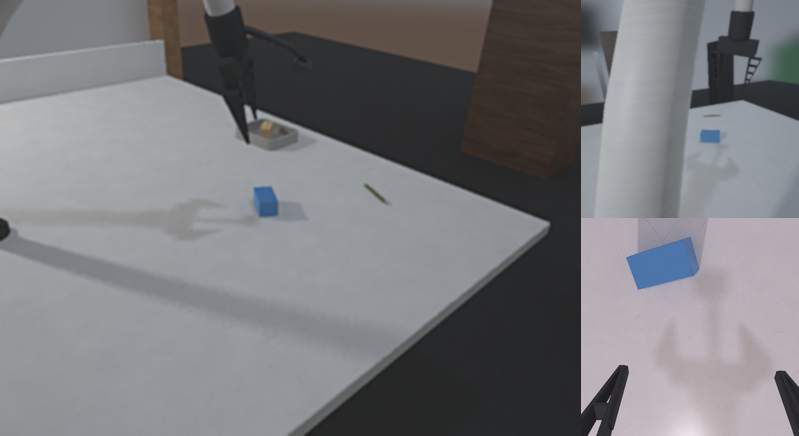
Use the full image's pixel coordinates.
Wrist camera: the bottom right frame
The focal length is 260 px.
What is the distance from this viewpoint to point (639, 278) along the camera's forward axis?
0.331 meters

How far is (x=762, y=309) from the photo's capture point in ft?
1.154

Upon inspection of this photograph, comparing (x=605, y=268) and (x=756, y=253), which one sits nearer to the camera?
(x=756, y=253)

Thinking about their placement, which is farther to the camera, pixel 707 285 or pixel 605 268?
pixel 605 268

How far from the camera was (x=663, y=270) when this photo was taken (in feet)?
1.050

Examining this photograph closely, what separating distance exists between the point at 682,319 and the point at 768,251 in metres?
0.151

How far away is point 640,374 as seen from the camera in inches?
17.57

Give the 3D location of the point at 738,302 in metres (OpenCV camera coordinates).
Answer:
(0.067, -0.033, 0.355)

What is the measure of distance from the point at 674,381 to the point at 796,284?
0.797 ft

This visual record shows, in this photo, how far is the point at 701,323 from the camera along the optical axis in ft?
1.248

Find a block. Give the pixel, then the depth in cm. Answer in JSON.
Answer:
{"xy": [663, 264], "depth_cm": 31.6}

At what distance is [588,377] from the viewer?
478 mm

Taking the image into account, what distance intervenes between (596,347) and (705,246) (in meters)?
0.255

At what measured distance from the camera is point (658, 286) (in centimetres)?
37.1

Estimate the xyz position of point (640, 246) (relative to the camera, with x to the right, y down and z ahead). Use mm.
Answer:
(-68, -111, 352)

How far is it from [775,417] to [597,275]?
0.360 metres

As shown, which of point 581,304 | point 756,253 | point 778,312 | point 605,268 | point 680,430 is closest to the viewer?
point 756,253

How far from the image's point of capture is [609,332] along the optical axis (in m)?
0.424
